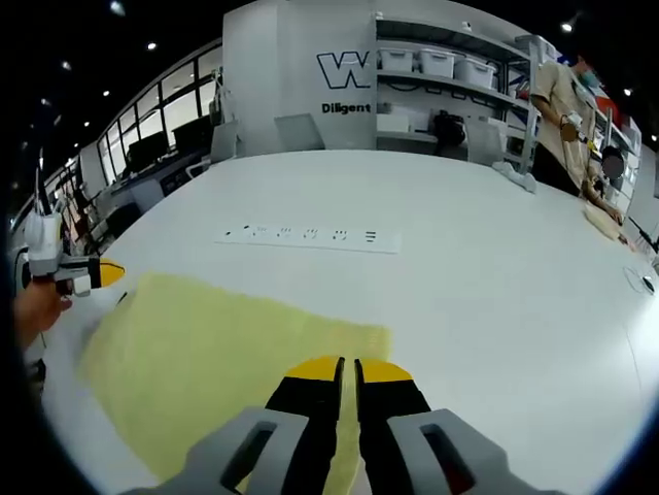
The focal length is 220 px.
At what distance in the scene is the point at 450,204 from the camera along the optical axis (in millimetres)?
375

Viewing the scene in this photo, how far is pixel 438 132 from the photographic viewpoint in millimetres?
1547

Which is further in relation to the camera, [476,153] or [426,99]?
[426,99]

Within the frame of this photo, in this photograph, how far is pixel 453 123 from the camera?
145.5 centimetres

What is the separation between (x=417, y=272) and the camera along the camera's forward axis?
0.238m

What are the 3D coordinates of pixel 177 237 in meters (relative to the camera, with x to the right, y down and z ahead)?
(-0.317, -0.039, 0.328)

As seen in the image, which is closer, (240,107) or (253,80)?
(253,80)

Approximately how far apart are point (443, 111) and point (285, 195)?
2.350m

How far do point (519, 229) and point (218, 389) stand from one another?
49.8 cm

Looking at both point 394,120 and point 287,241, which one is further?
point 394,120

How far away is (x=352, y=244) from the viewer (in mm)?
282

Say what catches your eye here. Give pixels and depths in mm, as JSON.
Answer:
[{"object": "strip", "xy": [309, 236], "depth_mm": 302}]

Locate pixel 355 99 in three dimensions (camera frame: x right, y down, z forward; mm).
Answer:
(142, -1703, 1880)

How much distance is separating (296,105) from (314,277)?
2.479 metres

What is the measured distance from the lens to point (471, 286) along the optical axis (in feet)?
0.707

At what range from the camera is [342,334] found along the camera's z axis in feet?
0.586

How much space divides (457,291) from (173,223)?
0.552 meters

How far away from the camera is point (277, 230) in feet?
1.044
